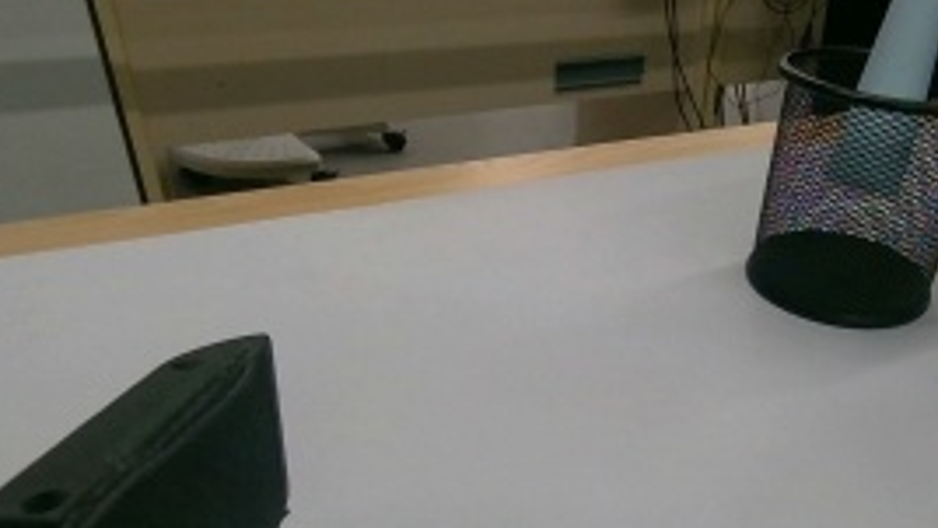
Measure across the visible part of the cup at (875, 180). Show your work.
Physical span ≈ 9.6 cm
Edges: (850, 327), (889, 99)
Apparent span = sqrt((889 - 850)^2 + (327 - 99)^2) = 231 px
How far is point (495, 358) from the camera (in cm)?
29.7
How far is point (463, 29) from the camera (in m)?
1.43
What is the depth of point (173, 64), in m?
1.25
